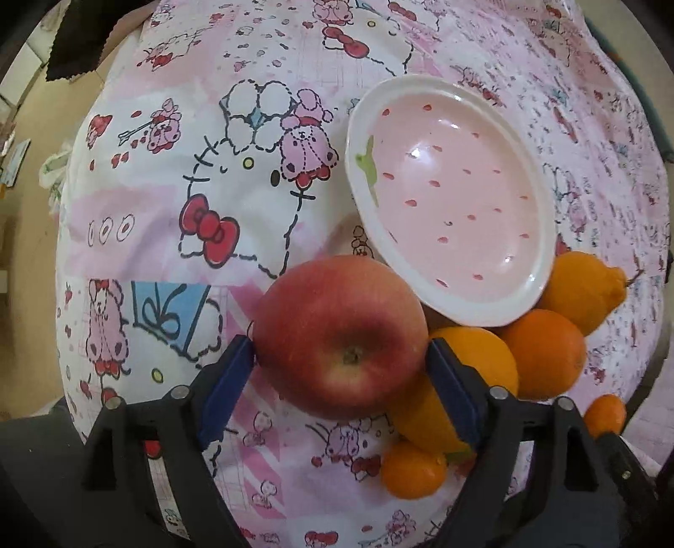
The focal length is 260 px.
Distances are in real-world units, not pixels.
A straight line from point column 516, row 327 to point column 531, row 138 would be 230 millimeters long.
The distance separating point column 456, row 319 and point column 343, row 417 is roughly 85 millimeters.
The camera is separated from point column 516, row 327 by 148 millimeters.
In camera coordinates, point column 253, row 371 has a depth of 133 millimeters.
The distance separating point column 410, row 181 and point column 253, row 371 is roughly 162 millimeters.
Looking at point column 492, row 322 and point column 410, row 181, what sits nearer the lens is point column 492, row 322.
